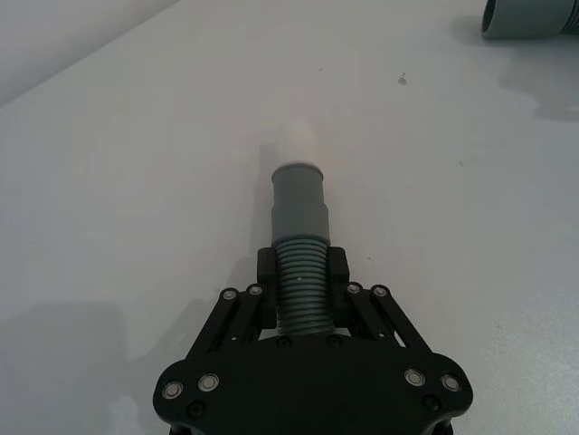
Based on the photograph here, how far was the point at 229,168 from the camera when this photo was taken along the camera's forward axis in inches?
7.57

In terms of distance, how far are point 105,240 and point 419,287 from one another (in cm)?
15.1

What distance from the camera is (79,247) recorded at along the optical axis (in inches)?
6.90

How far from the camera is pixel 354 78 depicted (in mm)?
212

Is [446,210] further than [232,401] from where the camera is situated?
Yes

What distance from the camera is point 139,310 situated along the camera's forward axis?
160 mm

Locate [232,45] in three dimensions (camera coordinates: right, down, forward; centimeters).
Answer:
(-3.8, -11.7, 23.9)

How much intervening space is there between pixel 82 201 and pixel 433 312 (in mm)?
182

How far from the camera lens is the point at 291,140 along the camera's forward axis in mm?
175

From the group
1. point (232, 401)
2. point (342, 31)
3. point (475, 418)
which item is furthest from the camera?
point (342, 31)

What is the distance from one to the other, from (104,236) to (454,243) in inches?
6.69

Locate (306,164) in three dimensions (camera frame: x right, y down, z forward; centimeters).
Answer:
(0.8, -2.5, 16.3)

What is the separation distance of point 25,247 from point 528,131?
0.903ft

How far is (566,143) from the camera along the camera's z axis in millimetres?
197

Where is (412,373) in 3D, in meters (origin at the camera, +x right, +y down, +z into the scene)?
(0.033, 0.041, 0.094)

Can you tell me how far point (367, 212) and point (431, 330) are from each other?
2.32 inches

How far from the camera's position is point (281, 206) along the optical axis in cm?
15.1

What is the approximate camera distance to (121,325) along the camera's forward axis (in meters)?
0.16

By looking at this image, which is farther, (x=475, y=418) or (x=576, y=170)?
(x=576, y=170)

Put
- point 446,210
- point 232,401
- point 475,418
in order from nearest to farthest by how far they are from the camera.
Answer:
point 232,401
point 475,418
point 446,210

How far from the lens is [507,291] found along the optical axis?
155 mm

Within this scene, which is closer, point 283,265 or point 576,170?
point 283,265

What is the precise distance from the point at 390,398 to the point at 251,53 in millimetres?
216
